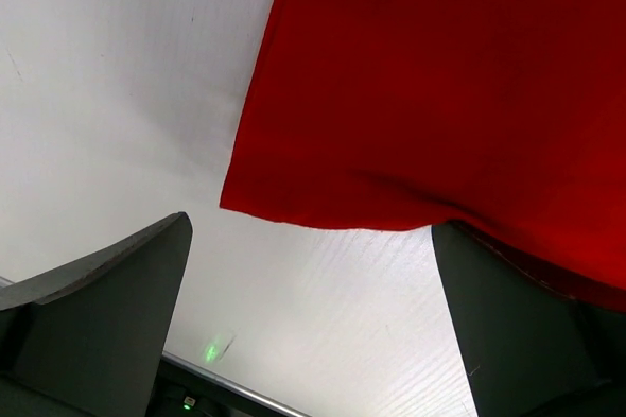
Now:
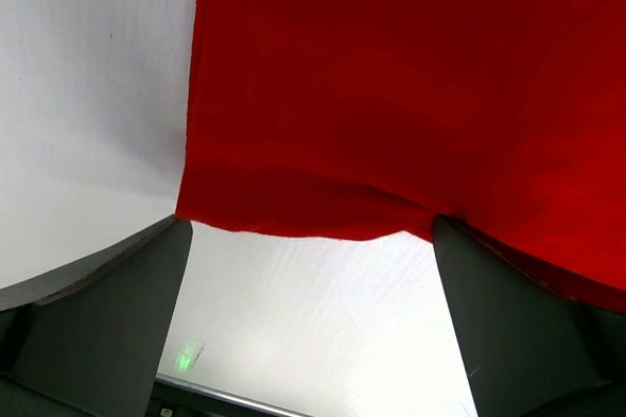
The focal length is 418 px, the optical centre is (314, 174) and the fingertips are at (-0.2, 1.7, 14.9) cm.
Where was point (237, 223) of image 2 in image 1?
[275, 212]
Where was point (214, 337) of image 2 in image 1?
[245, 330]
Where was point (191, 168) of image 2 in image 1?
[239, 154]
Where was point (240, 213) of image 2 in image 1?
[280, 203]
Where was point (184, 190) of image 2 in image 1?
[229, 177]
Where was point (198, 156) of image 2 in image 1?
[249, 143]
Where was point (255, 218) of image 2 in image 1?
[293, 208]
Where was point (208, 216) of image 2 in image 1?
[249, 205]
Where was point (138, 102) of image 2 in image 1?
[203, 84]
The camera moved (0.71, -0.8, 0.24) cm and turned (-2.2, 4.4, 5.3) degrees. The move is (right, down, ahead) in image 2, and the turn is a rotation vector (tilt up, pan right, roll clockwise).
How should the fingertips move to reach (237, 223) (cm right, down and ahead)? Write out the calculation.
Match in image 1: (275, 212)
Lens distortion: small
Corrected for the turn = (275, 212) rotated by (2.2, -4.4, -5.3) degrees = (246, 201)
Shift in y = 201 - 223 = -22 px
Pixels from centre = 201 - 174 = 27 px
Depth = (focal length * move down - pixels from centre * move ahead) / shift = (418 * (-0.8) - 27 * 0.24) / (-22) = (-334.4 - 6.48) / (-22) = -340.88 / (-22) = 15.5 cm
Right of the camera = (x - centre x) * depth / focal length = (237 - 314) * 15.5 / 418 = -2.9 cm
Down from the camera = (y - centre y) * depth / focal length = (223 - 174) * 15.5 / 418 = 1.8 cm
Offset = (right, down, depth) - fingertips = (-2.9, 1.8, 15.5) - (-0.2, 1.7, 14.9) = (-2.7, 0.1, 0.6) cm
Between the fingers? maybe
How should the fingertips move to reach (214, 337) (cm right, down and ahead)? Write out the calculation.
Match in image 1: (245, 330)
Lens distortion: small
Corrected for the turn = (245, 330) rotated by (2.2, -4.4, -5.3) degrees = (227, 321)
Shift in y = 321 - 337 = -16 px
Pixels from centre = 321 - 174 = 147 px
Depth = (focal length * move down - pixels from centre * move ahead) / shift = (418 * (-0.8) - 147 * 0.24) / (-16) = (-334.4 - 35.28) / (-16) = -369.68 / (-16) = 23.1 cm
Right of the camera = (x - centre x) * depth / focal length = (214 - 314) * 23.1 / 418 = -5.5 cm
Down from the camera = (y - centre y) * depth / focal length = (337 - 174) * 23.1 / 418 = 9.0 cm
Offset = (right, down, depth) - fingertips = (-5.5, 9.0, 23.1) - (-0.2, 1.7, 14.9) = (-5.3, 7.3, 8.2) cm
Between the fingers? no
